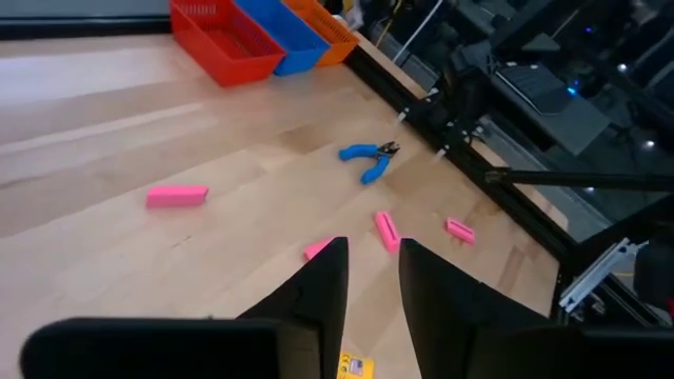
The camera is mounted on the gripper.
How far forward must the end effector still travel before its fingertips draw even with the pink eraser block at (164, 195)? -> about 21.9 cm
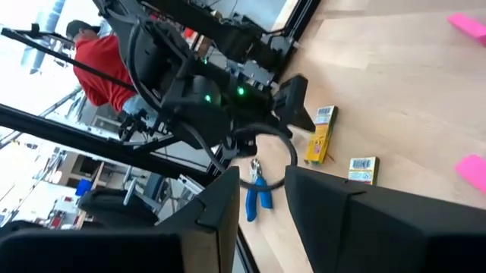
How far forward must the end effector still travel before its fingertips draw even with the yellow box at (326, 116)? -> about 29.5 cm
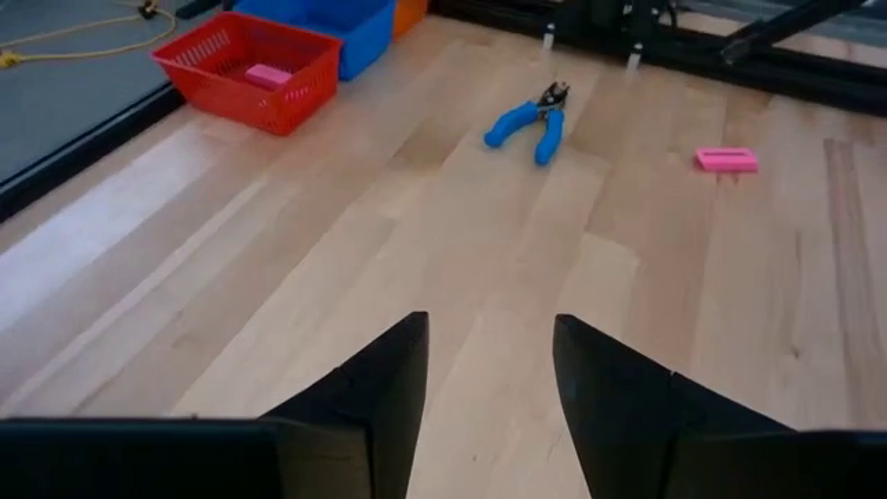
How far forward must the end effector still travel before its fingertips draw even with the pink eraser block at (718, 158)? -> about 32.9 cm
